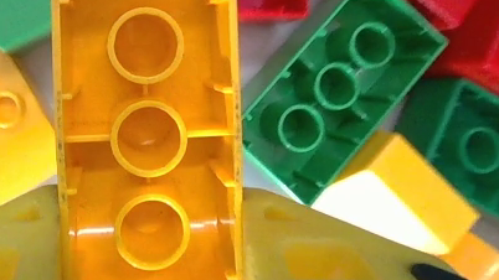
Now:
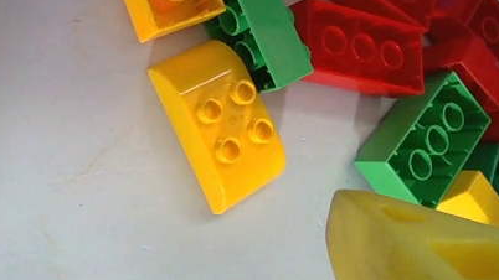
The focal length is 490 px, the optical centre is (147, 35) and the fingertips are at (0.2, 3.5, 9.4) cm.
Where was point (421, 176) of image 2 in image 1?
[301, 145]
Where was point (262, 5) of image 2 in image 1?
out of view
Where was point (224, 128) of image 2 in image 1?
out of view
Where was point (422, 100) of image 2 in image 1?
[311, 27]
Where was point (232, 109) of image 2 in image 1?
out of view
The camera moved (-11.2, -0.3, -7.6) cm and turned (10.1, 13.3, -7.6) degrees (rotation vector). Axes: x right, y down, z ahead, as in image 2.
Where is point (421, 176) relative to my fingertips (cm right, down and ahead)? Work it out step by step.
Match in image 1: (301, 145)
Lens distortion: small
With the camera's turn undone = (301, 145) rotated by (-10.1, -13.3, 7.6) degrees = (166, 246)
Shift in x = 166 - 421 = -255 px
Pixels from centre = 166 - 147 = 19 px
Depth = (focal length * move right - pixels from centre * move ahead) / shift = (490 * (-11.2) - 19 * (-7.6)) / (-255) = (-5488 - (-144.4)) / (-255) = -5343.6 / (-255) = 21.0 cm
Right of the camera ~ 11.9 cm
Down from the camera ~ 6.1 cm
From the fingertips = (right, down, depth) - fingertips = (11.9, 6.1, 21.0) - (0.2, 3.5, 9.4) = (11.7, 2.6, 11.6) cm
Would the fingertips close on that exact spot? no
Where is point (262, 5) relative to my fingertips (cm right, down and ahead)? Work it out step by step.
Match in image 1: out of view, so can't triangulate
Estimated depth ~ 18.7 cm
Right of the camera = (x - centre x) * depth / focal length = (262 - 147) * 18.7 / 490 = 4.4 cm
Down from the camera = (y - centre y) * depth / focal length = (5 - 35) * 18.7 / 490 = -1.1 cm
From the fingertips = (right, down, depth) - fingertips = (4.4, -1.1, 18.7) - (0.2, 3.5, 9.4) = (4.2, -4.6, 9.3) cm
Would the fingertips close on that exact spot? no
